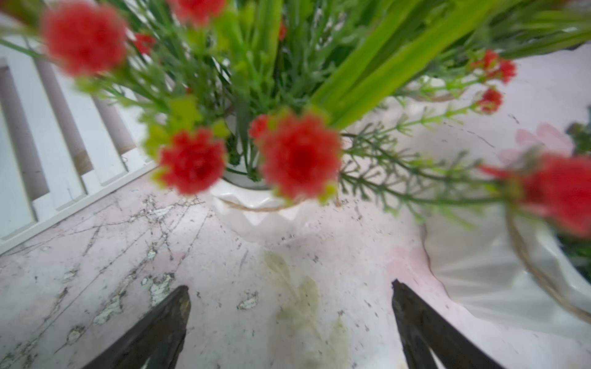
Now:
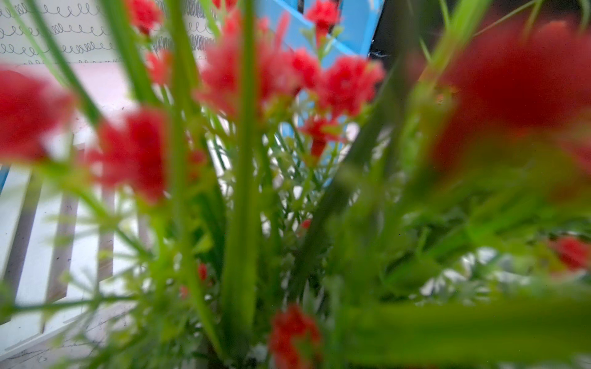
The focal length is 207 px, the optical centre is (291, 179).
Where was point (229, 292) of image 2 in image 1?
moved
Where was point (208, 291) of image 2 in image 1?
moved
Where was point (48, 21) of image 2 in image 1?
out of view
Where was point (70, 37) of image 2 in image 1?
out of view
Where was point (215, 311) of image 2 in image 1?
moved
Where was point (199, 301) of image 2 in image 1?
moved
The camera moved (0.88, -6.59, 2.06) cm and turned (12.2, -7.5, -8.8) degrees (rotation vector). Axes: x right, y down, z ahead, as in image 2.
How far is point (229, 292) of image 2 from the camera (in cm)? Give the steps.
In image 1: it moved, so can't triangulate
Depth by eye ≈ 4.8 cm
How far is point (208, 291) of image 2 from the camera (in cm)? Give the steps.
In image 1: it moved, so can't triangulate
Depth by eye ≈ 5.4 cm
